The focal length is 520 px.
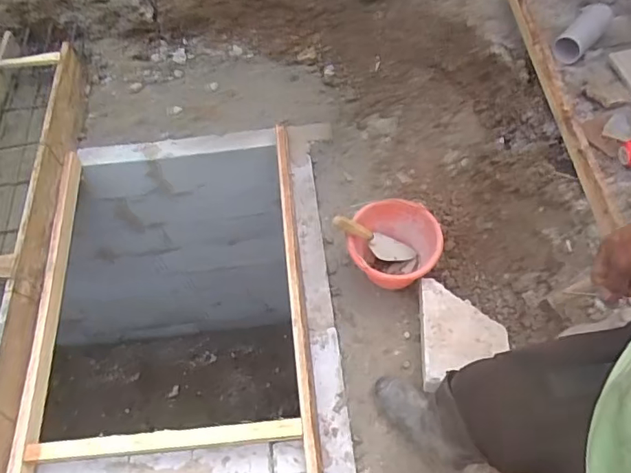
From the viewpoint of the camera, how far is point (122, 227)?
1.942 meters

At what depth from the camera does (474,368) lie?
0.801 m

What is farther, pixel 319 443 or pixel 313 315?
pixel 313 315

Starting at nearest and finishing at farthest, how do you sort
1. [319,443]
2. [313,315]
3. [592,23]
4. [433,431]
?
[433,431] → [319,443] → [313,315] → [592,23]

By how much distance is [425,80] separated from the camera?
1831 mm

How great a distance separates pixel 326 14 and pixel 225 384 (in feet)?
6.040

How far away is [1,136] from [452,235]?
139.2 cm

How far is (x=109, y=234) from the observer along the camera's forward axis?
6.476 ft

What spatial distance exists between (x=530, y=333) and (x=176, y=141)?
1.188m

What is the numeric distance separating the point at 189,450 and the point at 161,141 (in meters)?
0.953

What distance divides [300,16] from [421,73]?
0.495 meters

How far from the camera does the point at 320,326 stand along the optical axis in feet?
4.525

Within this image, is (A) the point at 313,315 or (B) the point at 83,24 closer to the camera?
(A) the point at 313,315

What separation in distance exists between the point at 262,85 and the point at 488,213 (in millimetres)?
882

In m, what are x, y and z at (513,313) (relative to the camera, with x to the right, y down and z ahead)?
(0.508, 0.199, 1.344)

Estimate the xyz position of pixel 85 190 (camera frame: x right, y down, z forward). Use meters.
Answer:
(-0.757, -0.151, 1.723)

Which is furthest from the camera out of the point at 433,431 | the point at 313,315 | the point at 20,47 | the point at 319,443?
the point at 20,47

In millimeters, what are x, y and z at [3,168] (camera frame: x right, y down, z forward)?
(-922, -200, 1544)

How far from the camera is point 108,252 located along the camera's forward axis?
2.064m

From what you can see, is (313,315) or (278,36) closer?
(313,315)

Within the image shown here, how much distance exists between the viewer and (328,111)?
178.7 centimetres

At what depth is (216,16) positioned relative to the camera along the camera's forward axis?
6.173 feet

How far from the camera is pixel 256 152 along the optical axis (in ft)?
5.576
